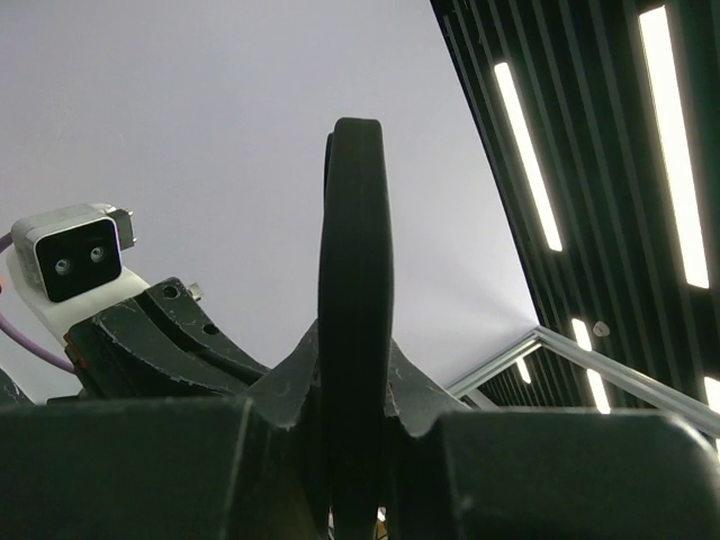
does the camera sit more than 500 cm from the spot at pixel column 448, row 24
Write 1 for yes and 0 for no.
0

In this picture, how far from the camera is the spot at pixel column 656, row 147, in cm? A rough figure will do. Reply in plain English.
From the lens, the spot at pixel column 656, row 147 is about 186 cm away.

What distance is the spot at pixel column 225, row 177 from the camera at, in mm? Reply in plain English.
Relative to the camera, the spot at pixel column 225, row 177 sits at a depth of 779 mm.

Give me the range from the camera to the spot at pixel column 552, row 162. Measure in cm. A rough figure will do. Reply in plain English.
The camera is separated from the spot at pixel column 552, row 162 by 243 cm.

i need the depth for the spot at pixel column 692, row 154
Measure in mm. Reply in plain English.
The spot at pixel column 692, row 154 appears at a camera distance of 1681 mm.

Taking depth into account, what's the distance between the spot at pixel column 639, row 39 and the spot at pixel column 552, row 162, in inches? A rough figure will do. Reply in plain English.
The actual distance between the spot at pixel column 639, row 39 and the spot at pixel column 552, row 162 is close to 32 in.

